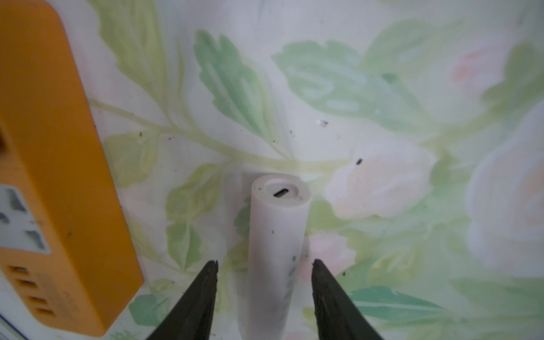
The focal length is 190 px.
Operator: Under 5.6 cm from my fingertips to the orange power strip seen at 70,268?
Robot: no
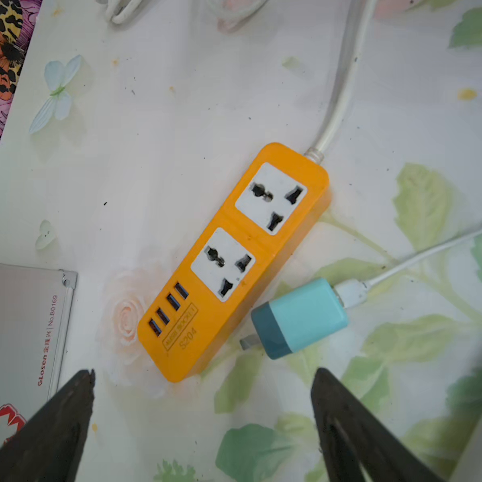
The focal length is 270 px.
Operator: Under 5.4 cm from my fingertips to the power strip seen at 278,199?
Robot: no
